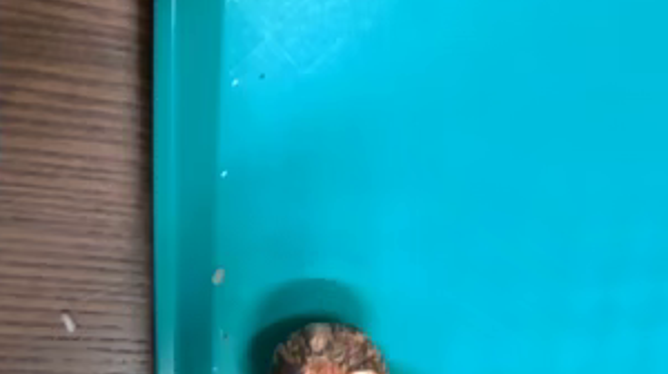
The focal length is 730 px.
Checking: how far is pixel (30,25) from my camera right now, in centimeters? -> Around 15.8 cm.
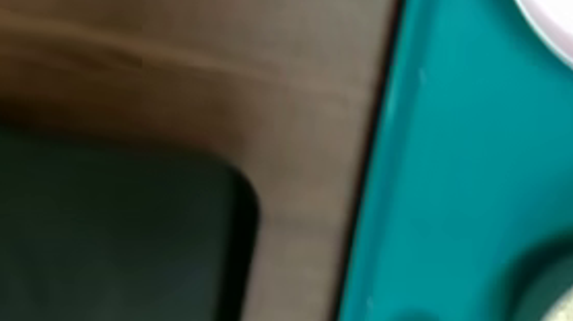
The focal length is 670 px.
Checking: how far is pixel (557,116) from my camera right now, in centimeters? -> Around 31.6 cm.
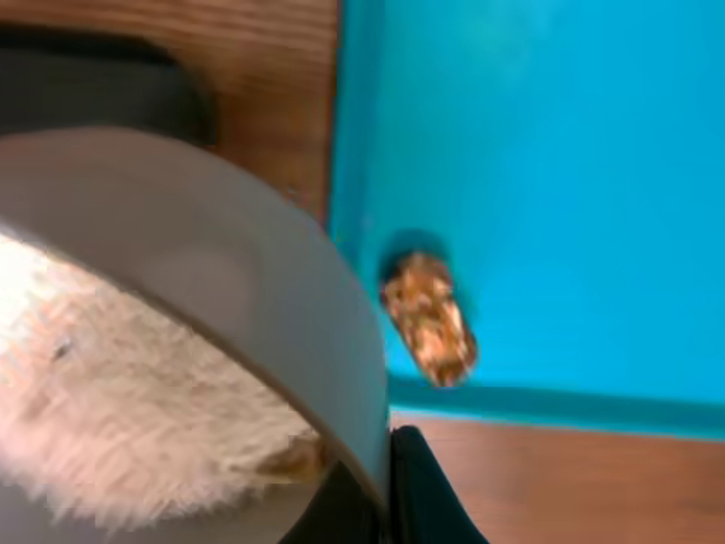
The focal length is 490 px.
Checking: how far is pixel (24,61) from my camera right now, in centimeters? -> Around 21.6 cm.
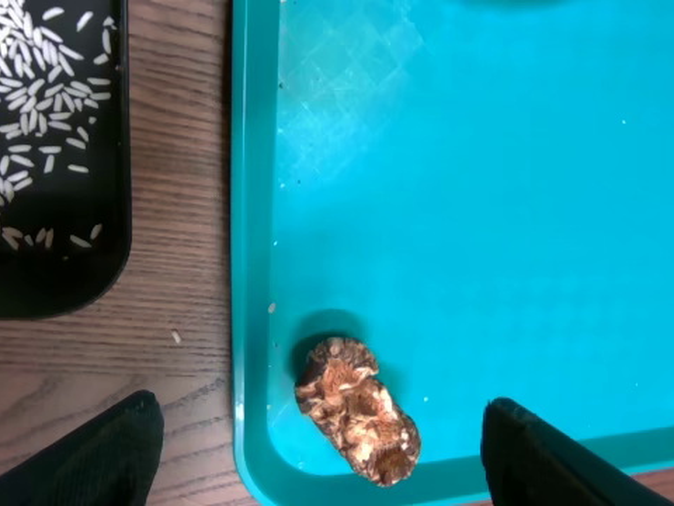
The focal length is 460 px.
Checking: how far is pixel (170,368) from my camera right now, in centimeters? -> Around 18.1 cm.
